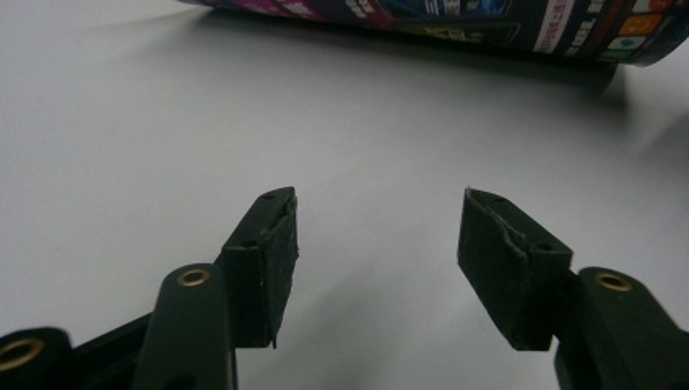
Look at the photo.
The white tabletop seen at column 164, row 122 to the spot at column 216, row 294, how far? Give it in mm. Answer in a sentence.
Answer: The segment joining the white tabletop seen at column 164, row 122 and the spot at column 216, row 294 has a length of 134 millimeters.
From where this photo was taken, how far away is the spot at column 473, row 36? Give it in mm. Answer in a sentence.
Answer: From the lens, the spot at column 473, row 36 is about 205 millimeters away.
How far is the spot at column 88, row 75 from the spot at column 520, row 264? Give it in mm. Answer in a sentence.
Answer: Going straight from the spot at column 88, row 75 to the spot at column 520, row 264 covers 215 millimeters.
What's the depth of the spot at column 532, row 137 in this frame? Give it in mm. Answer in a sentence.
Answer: In this image, the depth of the spot at column 532, row 137 is roughly 183 millimeters.
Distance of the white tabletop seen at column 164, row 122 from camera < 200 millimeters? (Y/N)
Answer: Y
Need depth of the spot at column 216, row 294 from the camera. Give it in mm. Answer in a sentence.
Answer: Relative to the camera, the spot at column 216, row 294 sits at a depth of 60 millimeters.
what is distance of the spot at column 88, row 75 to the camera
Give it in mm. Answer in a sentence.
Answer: The estimated depth of the spot at column 88, row 75 from the camera is 181 millimeters.
